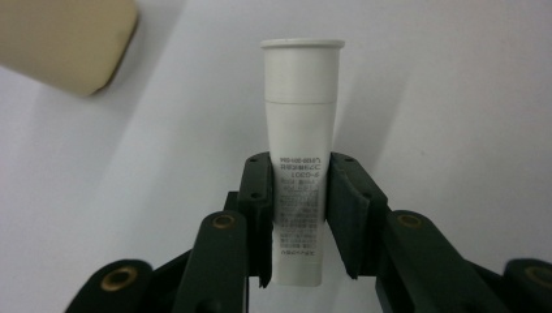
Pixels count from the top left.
Operator: Estimate depth: the white tube at (300, 150). (in millimetres)
Robot: 90 mm.
Operator: distance camera the spot at pixel (96, 161)
(in millimetres)
Robot: 194 mm.
Operator: Is the spot at pixel (300, 71) nearer the camera than the spot at pixel (339, 35), or is it the reverse?
Robot: The spot at pixel (300, 71).
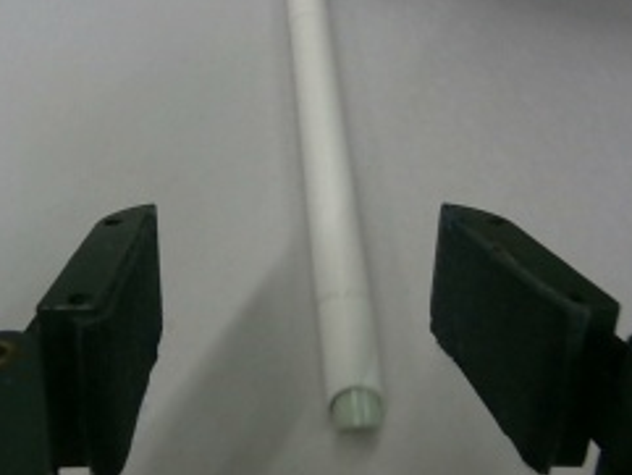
Operator: Estimate depth: the pen at (329, 195). (in millimetres)
Robot: 153 mm.
Operator: distance camera the spot at pixel (72, 339)
(in millimetres)
Robot: 66 mm.
Operator: Is the spot at pixel (300, 350) nearer the camera than the spot at pixel (436, 195), or is it the reverse?
Robot: The spot at pixel (300, 350).
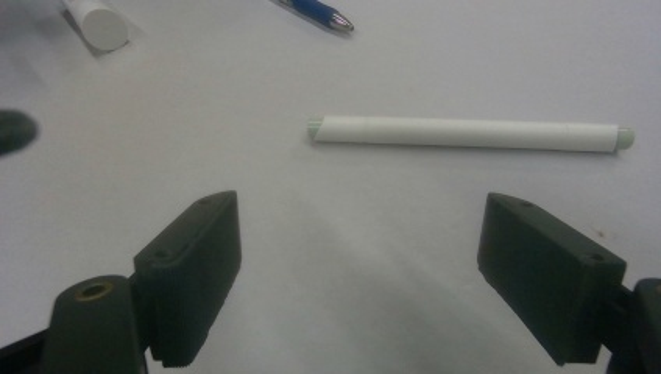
Operator: Estimate depth: the spot at pixel (220, 226). (in millimetres)
Robot: 83 mm.
Operator: distance camera the white marker at (470, 136)
(in millimetres)
Robot: 156 mm.
Operator: Is the spot at pixel (551, 254) nearer the camera than the spot at pixel (296, 289), or is it the reverse?
Robot: The spot at pixel (551, 254).
